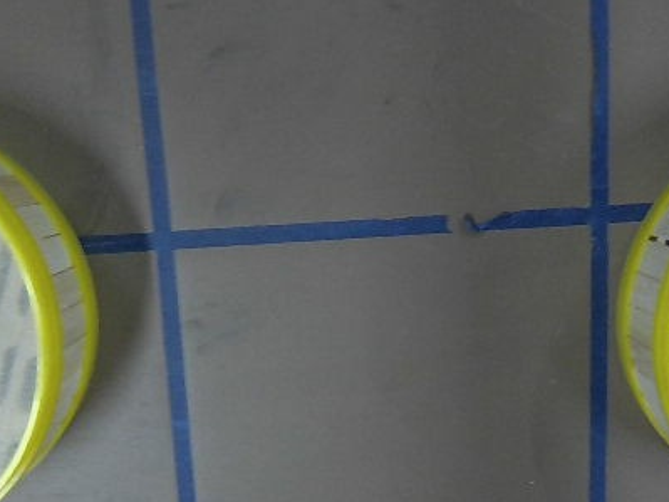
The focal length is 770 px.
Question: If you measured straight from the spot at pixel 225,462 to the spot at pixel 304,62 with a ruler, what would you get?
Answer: 8.9in

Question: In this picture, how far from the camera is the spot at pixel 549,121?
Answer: 16.3in

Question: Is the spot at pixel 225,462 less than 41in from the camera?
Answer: yes

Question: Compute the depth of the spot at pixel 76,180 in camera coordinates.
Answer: 16.8in

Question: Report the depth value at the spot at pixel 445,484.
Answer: 17.4in

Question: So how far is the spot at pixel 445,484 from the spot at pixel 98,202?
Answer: 9.9in

